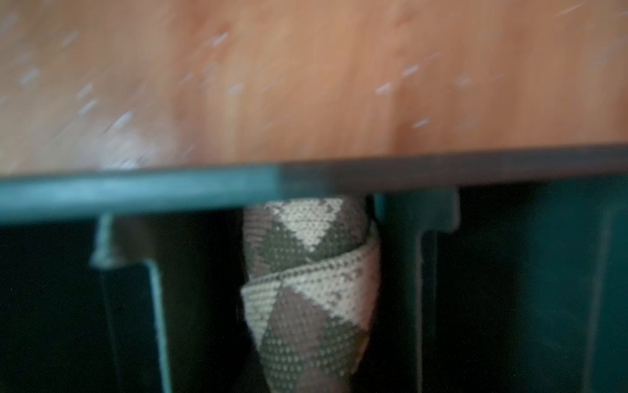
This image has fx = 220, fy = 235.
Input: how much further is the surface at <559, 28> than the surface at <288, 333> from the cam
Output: 6.9 cm
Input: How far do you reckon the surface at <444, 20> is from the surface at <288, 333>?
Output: 15.9 cm
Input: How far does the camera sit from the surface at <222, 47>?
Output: 10.5 cm
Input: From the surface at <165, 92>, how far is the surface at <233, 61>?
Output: 3.5 cm
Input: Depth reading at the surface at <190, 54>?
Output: 10.4 cm
